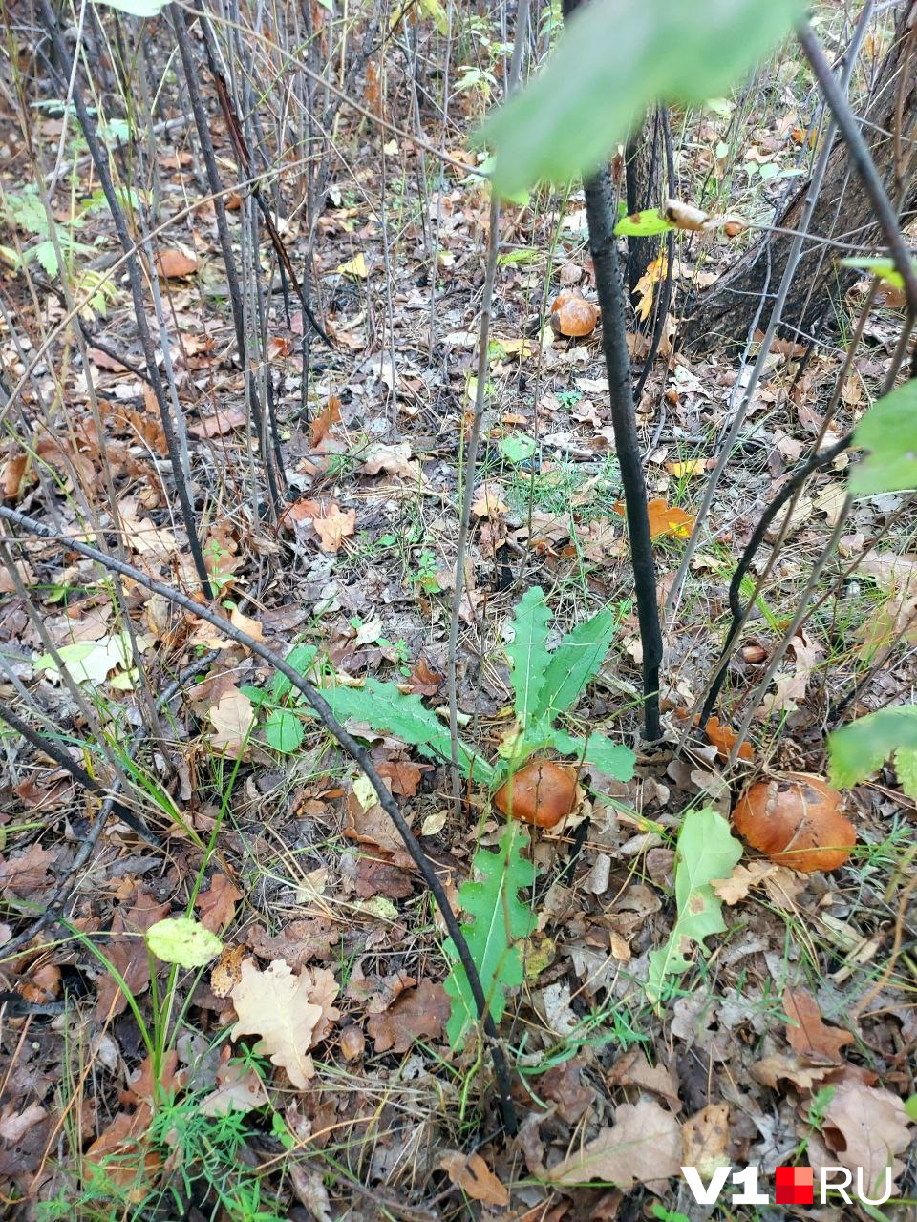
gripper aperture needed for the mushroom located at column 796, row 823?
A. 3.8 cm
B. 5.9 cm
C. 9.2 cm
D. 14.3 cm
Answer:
C.
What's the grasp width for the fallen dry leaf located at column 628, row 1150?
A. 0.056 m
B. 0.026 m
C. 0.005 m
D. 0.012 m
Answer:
A.
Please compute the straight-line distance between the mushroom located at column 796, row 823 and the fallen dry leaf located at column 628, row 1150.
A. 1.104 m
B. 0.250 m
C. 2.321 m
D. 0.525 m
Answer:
B.
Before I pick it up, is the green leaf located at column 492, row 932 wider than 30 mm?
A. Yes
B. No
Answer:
A.
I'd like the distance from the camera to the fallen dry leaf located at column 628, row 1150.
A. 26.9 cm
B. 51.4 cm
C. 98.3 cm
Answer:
B.
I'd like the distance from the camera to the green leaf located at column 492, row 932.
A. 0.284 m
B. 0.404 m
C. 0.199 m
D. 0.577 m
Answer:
D.
